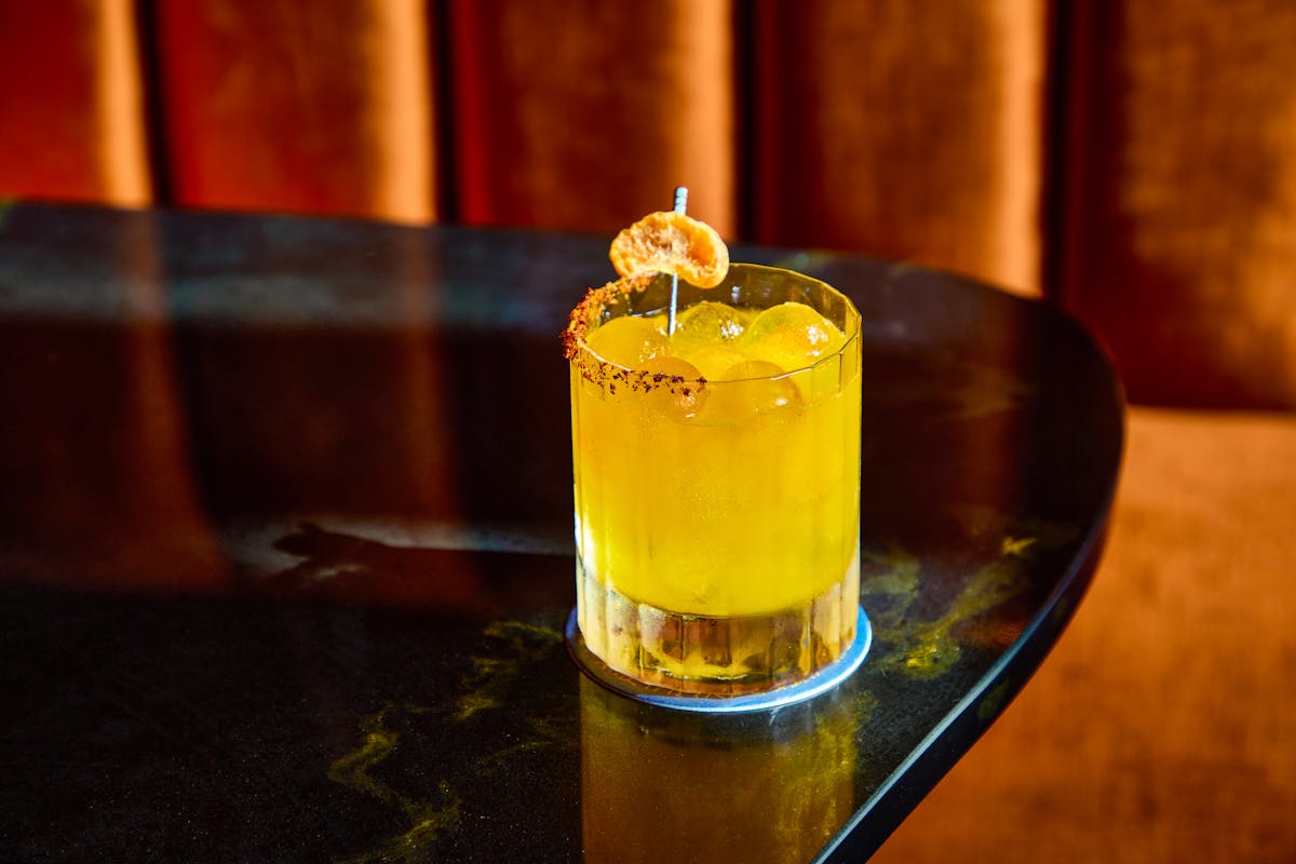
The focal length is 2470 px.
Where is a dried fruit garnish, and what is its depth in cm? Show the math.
Location: (672, 248)
Edge pixels: (611, 241), (727, 257)
Apparent size = √((727 − 611)² + (257 − 241)²) = 117 px
True size ≈ 3.4 cm
Distance from the camera = focal length × true size / apparent size = 2470 × 3.4 / 117 = 71.8 cm
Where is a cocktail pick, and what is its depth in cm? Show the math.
Location: (675, 277)
Edge pixels: (670, 335), (682, 187)
Apparent size = √((682 − 670)² + (335 − 187)²) = 148 px
True size ≈ 4.3 cm
Distance from the camera = focal length × true size / apparent size = 2470 × 4.3 / 148 = 71.8 cm
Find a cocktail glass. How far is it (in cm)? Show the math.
Location: (717, 505)
Edge pixels: (717, 707), (728, 272)
Apparent size = √((728 − 717)² + (707 − 272)²) = 435 px
True size ≈ 12.6 cm
Distance from the camera = focal length × true size / apparent size = 2470 × 12.6 / 435 = 71.5 cm
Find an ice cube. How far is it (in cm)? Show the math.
Location: (791, 336)
Edge pixels: (741, 337), (842, 336)
Apparent size = √((842 − 741)² + (337 − 336)²) = 101 px
True size ≈ 2.9 cm
Distance from the camera = focal length × true size / apparent size = 2470 × 2.9 / 101 = 70.9 cm
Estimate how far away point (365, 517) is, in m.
0.849
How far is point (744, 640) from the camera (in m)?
0.719
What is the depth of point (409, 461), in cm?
90.1
